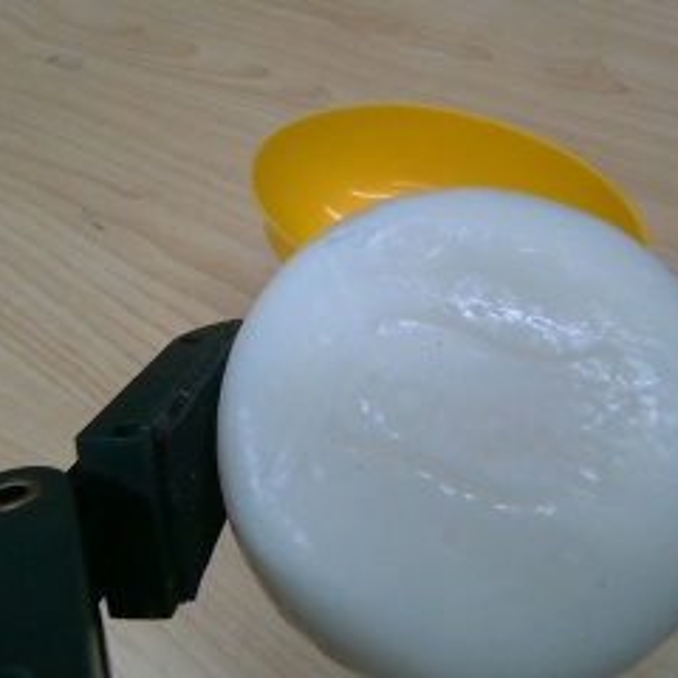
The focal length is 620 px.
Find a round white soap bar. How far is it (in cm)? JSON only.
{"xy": [481, 416], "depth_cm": 6.9}
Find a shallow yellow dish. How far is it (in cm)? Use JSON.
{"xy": [357, 153], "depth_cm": 21.2}
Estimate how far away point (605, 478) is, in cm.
6.7
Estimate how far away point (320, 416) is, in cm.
7.1
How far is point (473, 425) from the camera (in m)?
0.069
